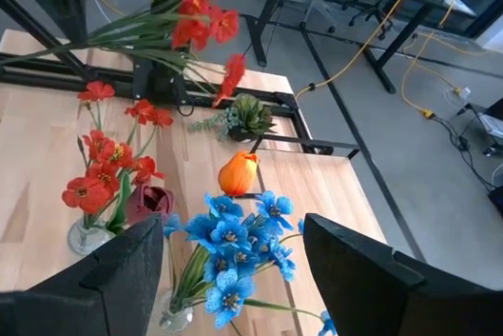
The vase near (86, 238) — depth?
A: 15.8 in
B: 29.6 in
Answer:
A
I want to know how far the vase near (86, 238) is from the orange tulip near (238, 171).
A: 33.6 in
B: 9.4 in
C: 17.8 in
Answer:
B
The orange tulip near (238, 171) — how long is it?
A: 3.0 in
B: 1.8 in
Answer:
B
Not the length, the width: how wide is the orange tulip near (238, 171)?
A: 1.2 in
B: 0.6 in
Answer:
A
